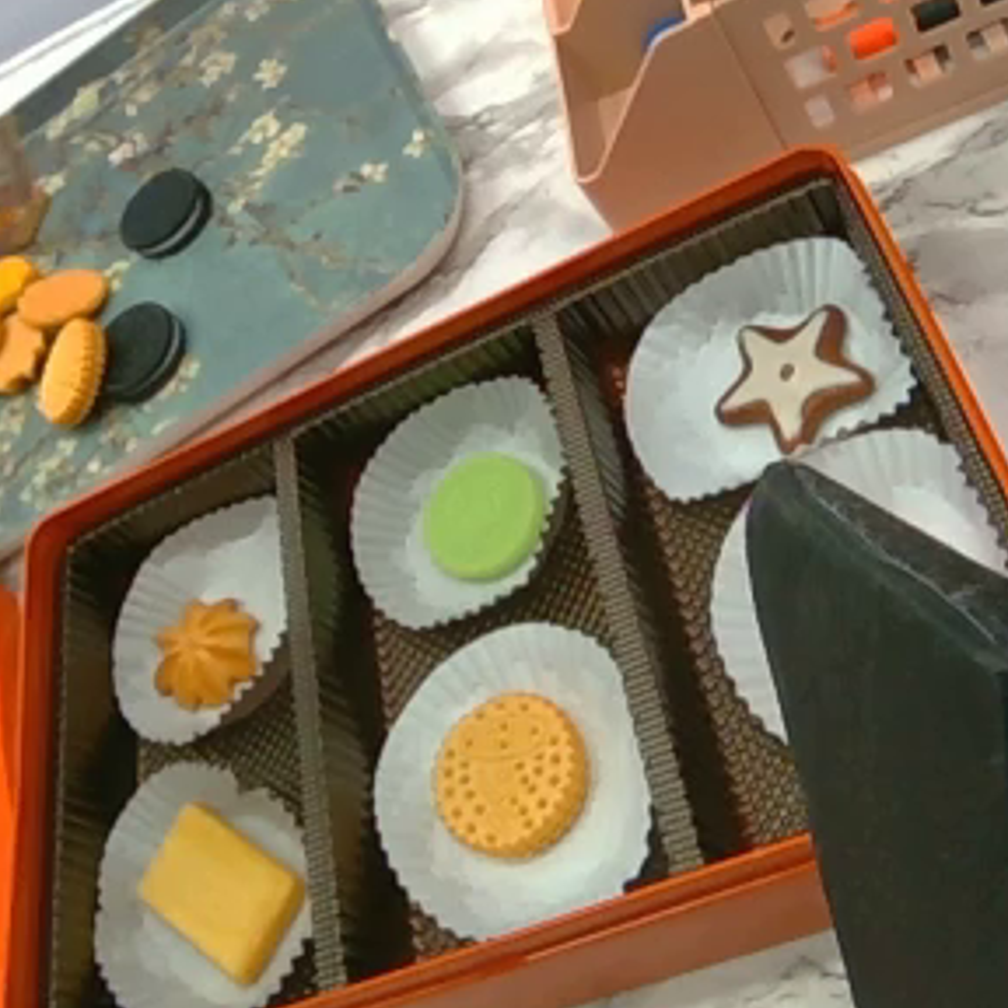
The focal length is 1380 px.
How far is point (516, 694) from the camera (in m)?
0.416
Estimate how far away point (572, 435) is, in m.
0.421
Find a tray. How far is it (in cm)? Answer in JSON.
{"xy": [260, 75], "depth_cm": 69.8}
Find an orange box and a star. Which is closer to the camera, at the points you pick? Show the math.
Orange box: pixel (393, 985), depth ≈ 34.6 cm
Star: pixel (796, 379), depth ≈ 42.7 cm
Compare the depths: 34.6 < 42.7
Closer to the camera: orange box
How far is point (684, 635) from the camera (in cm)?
40.1
